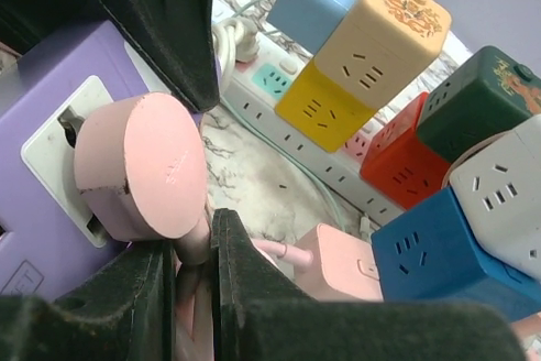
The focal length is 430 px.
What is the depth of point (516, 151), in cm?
22.0
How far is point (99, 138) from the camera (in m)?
0.100
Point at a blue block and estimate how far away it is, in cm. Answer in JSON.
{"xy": [312, 3], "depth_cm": 26.8}
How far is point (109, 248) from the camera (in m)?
0.115
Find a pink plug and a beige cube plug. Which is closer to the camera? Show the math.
Pink plug: pixel (139, 151), depth ≈ 9.9 cm
Beige cube plug: pixel (393, 33), depth ≈ 24.9 cm
Depths: 9.9 < 24.9
Answer: pink plug
